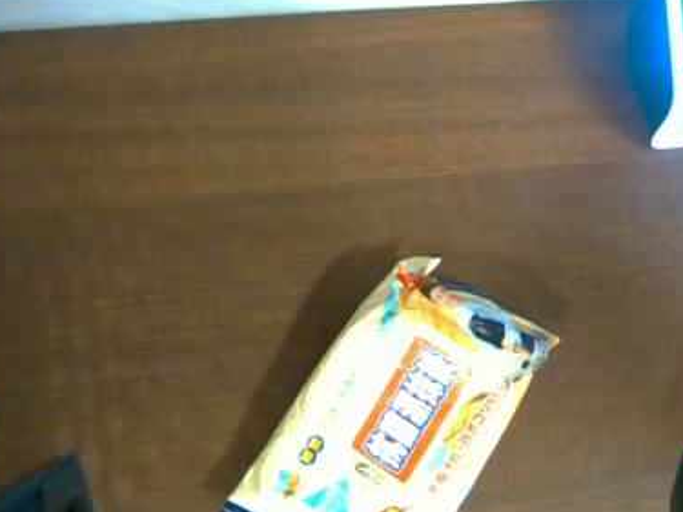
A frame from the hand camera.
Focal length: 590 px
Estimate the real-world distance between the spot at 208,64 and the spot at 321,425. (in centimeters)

I'd say 29.5 centimeters.

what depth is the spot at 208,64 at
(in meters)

Maybe 0.482 meters.

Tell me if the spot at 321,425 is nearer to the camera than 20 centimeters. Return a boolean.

false

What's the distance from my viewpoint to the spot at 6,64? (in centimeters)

48.9 centimeters or so.

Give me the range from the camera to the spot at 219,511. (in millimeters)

393 millimeters, roughly.

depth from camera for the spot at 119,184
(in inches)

Close to 18.1 inches.

